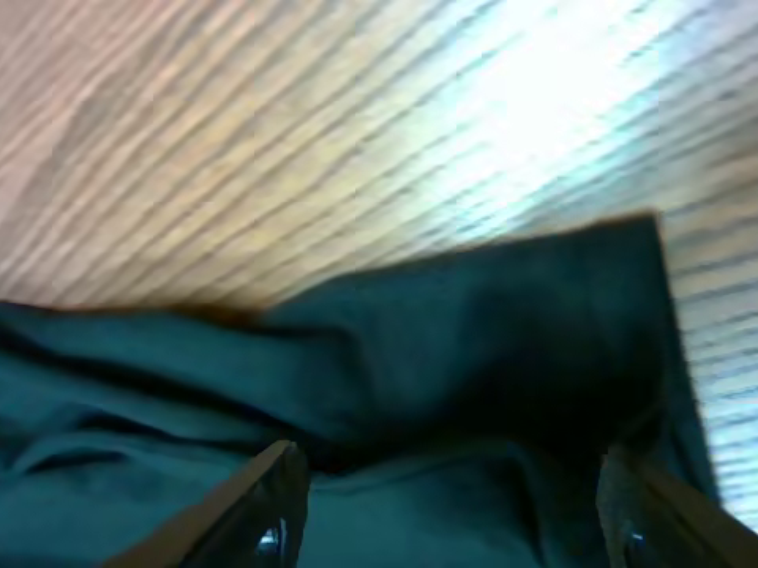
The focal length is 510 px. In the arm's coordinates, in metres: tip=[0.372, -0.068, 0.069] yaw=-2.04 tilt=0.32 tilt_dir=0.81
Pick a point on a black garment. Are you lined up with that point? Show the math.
Black garment: at (454, 371)
Where the gripper would land: (526, 316)
Error right in the image ≈ -0.024 m
Error up in the image ≈ -0.024 m
Image right, in the arm's axes = (cos(yaw), sin(yaw)) = (cos(-2.04), sin(-2.04)) = (-0.452, -0.892)
Image up, in the arm's axes = (-sin(yaw), cos(yaw)) = (0.892, -0.452)
Move = error right × image right + error up × image up = -0.024 × (-0.452, -0.892) + (-0.024) × (0.892, -0.452) = (-0.011, 0.032) m
Target = tip + move = (0.372, -0.068) + (-0.011, 0.032) = (0.361, -0.036) m
Distance to move = √((-0.011)² + 0.032²) = 0.034 m
Lined up (within 0.02 m)? 0.034 ≥ 0.02, so no
